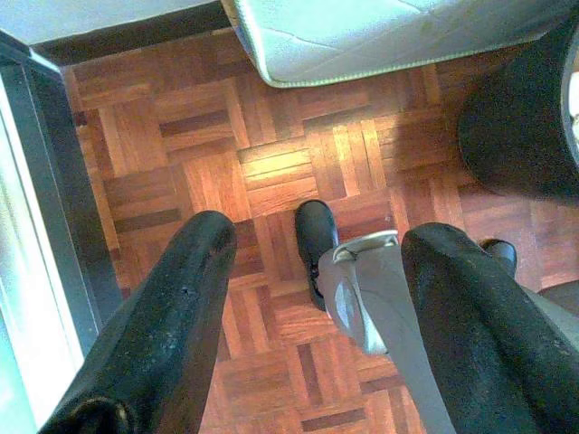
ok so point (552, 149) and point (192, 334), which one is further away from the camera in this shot Point (552, 149).
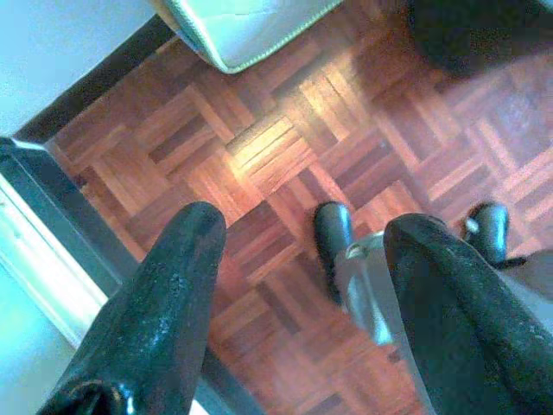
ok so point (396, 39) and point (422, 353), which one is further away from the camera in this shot Point (396, 39).
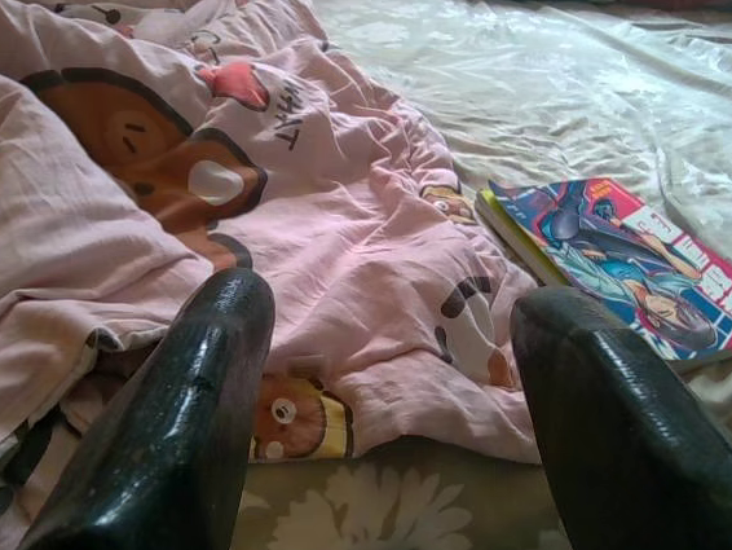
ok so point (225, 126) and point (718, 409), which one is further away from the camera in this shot Point (225, 126).
